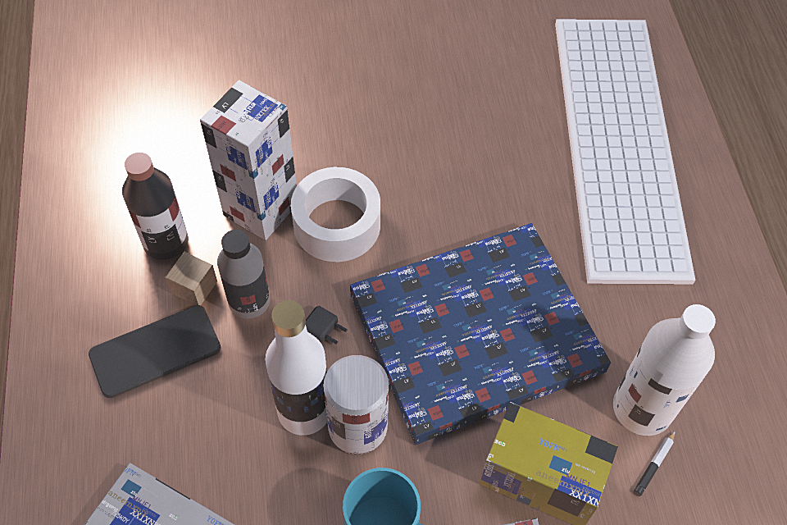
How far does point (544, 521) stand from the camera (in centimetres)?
101.2

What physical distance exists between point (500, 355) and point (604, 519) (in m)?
0.209

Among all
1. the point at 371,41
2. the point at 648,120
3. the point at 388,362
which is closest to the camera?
the point at 388,362

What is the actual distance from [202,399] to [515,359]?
358 millimetres

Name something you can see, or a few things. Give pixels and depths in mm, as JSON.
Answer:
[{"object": "box", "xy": [251, 157], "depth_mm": 1042}]

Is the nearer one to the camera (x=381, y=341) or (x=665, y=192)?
(x=381, y=341)

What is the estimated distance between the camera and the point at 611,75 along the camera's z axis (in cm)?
131.5

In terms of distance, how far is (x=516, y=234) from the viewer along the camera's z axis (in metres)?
1.164

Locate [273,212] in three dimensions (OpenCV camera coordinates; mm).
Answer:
(-147, -62, 1163)

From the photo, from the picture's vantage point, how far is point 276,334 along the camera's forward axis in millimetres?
890

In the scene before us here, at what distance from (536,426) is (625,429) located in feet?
0.465

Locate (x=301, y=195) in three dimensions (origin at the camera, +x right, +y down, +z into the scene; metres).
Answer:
(-0.113, -0.082, 1.164)

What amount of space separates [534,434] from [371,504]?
0.190 metres

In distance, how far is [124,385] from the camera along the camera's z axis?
42.30 inches

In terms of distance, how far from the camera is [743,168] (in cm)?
206.2

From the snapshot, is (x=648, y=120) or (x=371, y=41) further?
(x=371, y=41)

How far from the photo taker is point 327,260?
3.843ft

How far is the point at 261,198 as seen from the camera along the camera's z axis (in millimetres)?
1115
